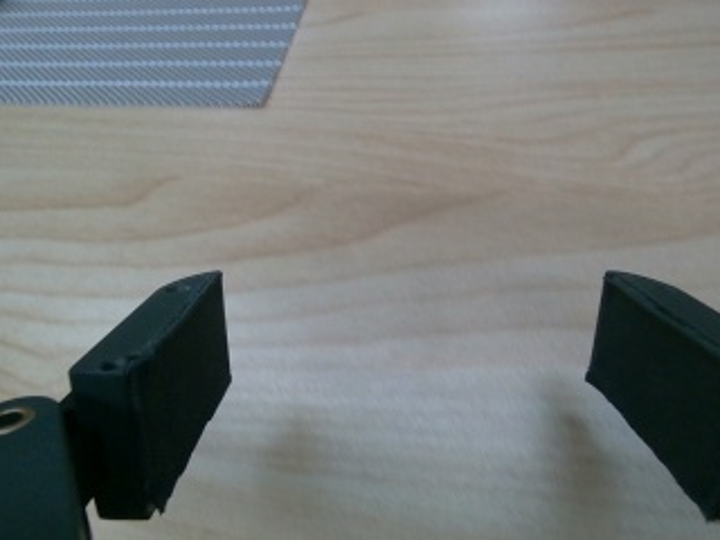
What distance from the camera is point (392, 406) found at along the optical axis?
0.118 meters

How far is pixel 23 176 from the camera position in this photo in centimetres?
17.8

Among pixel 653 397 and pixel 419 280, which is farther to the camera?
pixel 419 280

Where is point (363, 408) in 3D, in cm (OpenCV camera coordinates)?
(0.1, 3.4, 11.9)

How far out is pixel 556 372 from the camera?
0.117 m

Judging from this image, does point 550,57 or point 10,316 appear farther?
point 550,57

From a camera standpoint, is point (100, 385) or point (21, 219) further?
point (21, 219)

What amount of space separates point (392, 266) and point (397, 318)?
0.053 ft

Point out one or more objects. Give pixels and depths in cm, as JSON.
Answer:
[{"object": "striped placemat", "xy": [97, 57], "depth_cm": 21.2}]

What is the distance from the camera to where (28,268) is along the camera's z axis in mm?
155

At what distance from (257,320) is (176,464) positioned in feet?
0.206

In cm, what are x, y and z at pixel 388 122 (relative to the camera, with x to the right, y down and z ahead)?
(1.0, -5.1, 16.9)

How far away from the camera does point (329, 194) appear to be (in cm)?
15.5

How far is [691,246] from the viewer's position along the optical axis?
5.10 inches

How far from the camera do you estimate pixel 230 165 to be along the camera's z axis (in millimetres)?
167

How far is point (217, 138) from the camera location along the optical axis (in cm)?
17.5

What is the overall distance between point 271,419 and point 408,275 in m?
0.052

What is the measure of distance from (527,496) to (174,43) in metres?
0.214
